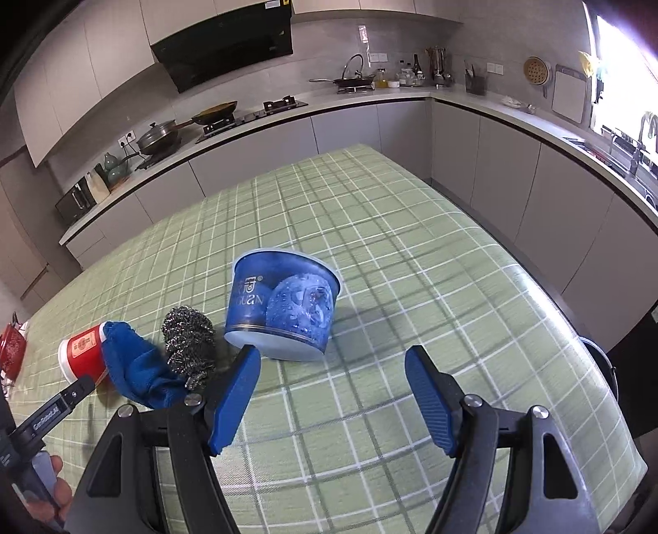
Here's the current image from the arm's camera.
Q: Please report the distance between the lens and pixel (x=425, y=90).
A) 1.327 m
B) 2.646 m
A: A
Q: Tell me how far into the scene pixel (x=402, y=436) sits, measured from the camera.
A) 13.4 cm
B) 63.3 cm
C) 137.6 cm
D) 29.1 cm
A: A
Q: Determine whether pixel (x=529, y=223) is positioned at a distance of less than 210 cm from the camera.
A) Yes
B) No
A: A
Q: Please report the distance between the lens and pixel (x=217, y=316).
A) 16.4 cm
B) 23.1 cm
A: B
